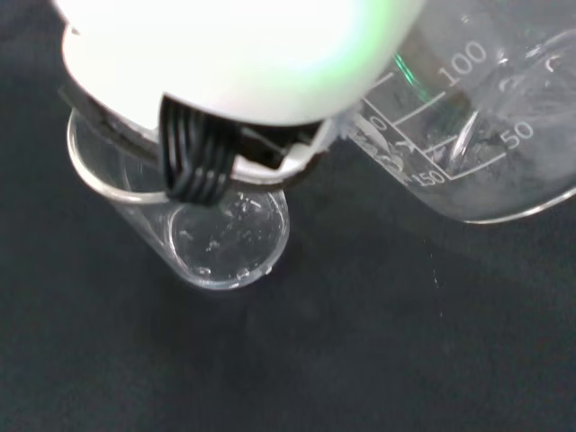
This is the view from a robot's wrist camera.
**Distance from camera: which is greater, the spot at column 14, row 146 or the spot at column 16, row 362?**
The spot at column 14, row 146

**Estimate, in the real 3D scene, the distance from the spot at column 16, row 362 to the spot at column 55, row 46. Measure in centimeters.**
20 centimetres

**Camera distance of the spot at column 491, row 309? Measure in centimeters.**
25 centimetres

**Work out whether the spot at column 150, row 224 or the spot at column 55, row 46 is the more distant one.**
The spot at column 55, row 46

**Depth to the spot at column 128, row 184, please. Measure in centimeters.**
30 centimetres

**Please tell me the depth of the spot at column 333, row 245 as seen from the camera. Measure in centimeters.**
27 centimetres

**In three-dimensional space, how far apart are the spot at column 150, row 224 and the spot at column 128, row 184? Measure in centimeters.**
3 centimetres

